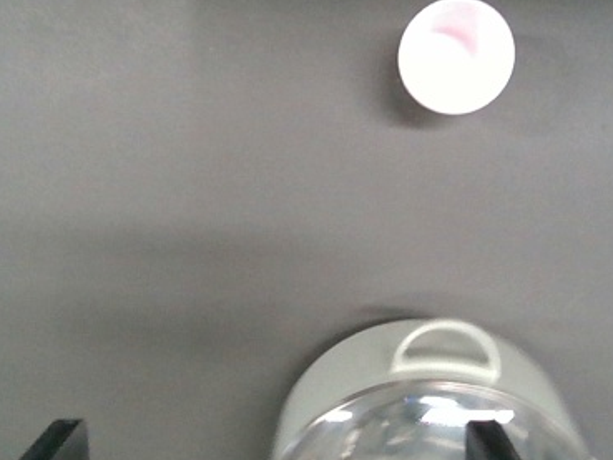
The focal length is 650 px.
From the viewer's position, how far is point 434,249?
0.543 m

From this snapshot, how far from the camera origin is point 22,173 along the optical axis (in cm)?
56.2

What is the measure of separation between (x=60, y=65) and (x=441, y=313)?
0.386 m

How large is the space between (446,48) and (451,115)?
2.08 inches

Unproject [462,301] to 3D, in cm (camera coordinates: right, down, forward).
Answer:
(13.3, 6.1, 55.0)

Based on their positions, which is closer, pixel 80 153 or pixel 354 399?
pixel 354 399

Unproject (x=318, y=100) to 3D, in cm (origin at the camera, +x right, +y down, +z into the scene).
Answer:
(1.0, -10.7, 52.7)

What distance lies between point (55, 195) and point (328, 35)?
10.76 inches

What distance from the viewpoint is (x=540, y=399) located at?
450 millimetres

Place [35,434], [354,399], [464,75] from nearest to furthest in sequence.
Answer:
[354,399]
[464,75]
[35,434]

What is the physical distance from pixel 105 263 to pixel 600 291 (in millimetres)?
427

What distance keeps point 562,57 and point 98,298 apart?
443 millimetres

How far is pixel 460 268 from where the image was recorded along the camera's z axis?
21.42 inches

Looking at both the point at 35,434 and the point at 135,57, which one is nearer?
the point at 135,57

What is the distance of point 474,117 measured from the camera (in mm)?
519

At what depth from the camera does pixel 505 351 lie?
1.674ft

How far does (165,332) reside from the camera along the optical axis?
58.0cm

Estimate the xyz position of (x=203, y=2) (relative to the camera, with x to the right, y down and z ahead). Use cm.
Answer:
(-8.4, -18.6, 51.9)

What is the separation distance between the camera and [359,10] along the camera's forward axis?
511mm

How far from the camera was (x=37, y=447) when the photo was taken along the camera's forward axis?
0.136 meters

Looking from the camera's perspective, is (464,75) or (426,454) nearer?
(464,75)

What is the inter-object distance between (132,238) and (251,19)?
214mm

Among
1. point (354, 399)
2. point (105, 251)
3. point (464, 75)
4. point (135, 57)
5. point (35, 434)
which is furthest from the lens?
point (35, 434)
